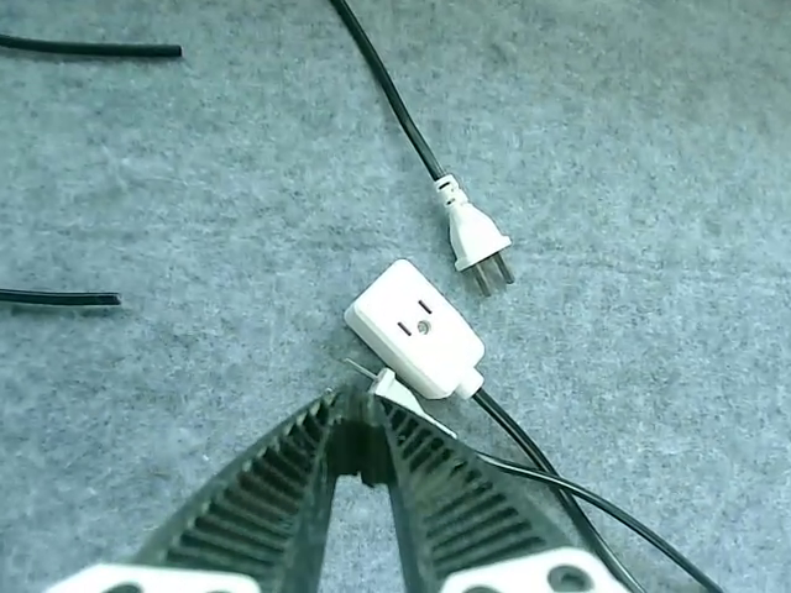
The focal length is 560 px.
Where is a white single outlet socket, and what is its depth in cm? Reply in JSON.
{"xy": [414, 326], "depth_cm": 20.5}
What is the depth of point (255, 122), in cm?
23.2
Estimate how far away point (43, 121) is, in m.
0.21
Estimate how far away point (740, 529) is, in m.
0.24
